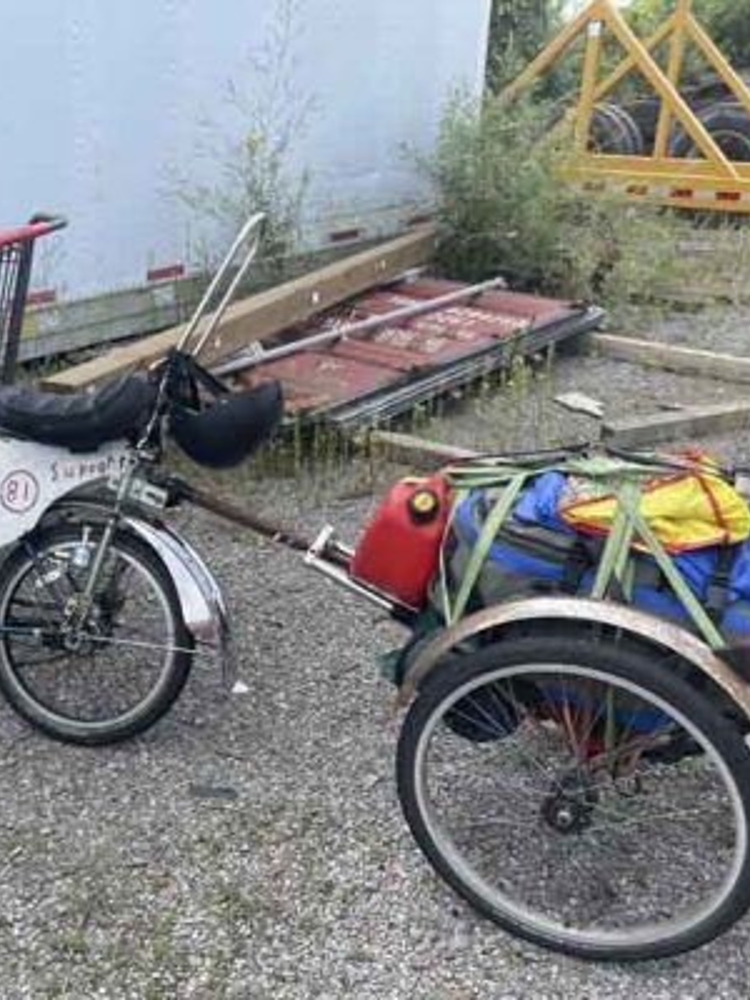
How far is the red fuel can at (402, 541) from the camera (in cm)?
252.7
